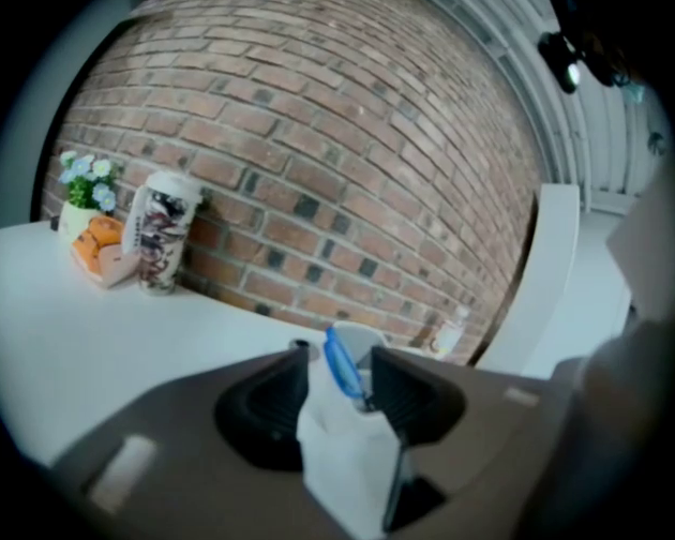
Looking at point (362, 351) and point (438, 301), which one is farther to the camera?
point (438, 301)

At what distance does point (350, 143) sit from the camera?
0.276 meters

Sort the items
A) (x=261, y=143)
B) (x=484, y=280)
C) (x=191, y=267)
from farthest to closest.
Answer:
1. (x=484, y=280)
2. (x=191, y=267)
3. (x=261, y=143)

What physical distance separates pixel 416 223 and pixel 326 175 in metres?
0.242

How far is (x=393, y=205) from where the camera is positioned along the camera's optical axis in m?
0.338

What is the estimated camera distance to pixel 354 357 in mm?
239

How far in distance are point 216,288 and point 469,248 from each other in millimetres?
723

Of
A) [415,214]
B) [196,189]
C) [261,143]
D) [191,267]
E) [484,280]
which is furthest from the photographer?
[484,280]

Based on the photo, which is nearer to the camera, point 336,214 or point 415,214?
point 336,214

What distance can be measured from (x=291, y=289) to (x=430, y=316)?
1.451 feet

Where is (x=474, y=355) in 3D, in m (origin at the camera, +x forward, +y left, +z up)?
(0.739, -0.831, -0.521)

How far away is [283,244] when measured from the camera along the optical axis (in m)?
0.298

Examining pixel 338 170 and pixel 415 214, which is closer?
pixel 338 170

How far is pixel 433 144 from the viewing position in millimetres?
322

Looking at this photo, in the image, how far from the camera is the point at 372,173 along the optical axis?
305 mm

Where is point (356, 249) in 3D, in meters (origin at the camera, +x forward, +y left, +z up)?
(0.342, -0.040, 0.045)

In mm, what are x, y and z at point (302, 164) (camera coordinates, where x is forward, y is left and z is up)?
(267, 65, 198)

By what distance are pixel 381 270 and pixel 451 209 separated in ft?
0.927

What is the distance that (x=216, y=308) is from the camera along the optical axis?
9.77 inches

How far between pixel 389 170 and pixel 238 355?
17.22 inches

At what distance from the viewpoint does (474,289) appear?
52.8cm

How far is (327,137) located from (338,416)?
429mm

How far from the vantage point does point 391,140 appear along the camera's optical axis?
0.966ft
